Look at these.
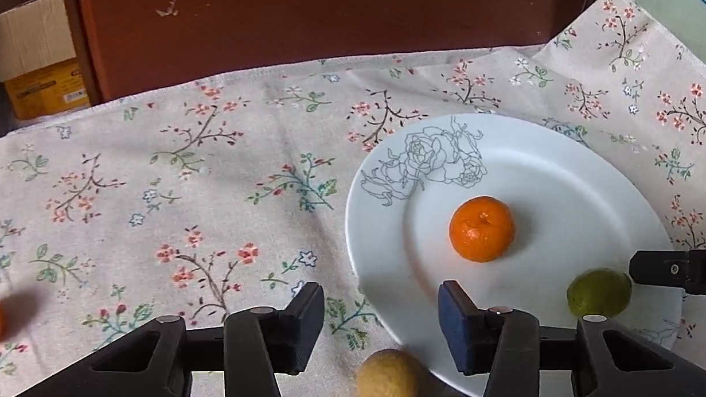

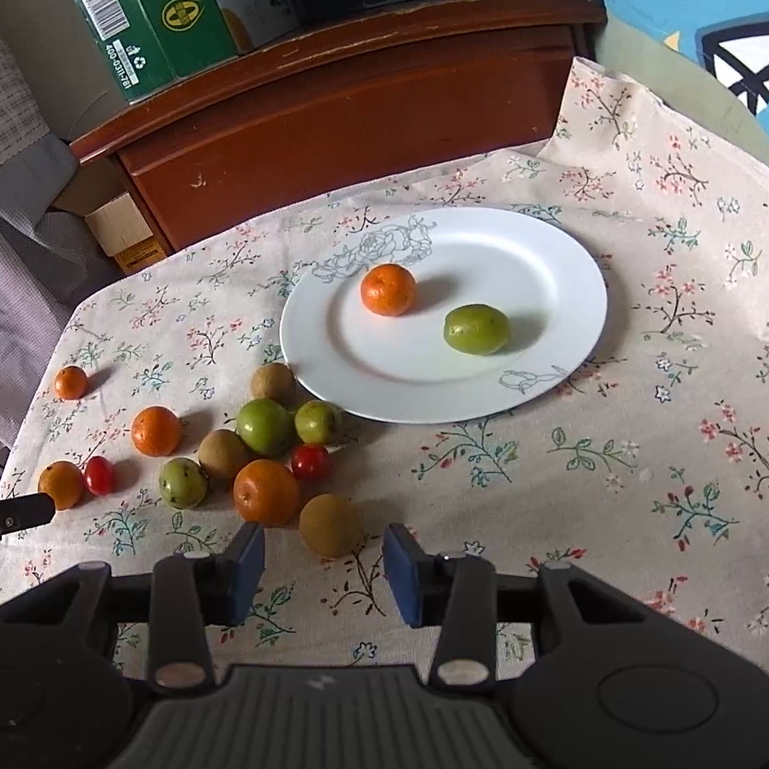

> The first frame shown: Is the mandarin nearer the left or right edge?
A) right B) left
A)
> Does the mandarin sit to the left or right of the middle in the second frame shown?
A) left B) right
A)
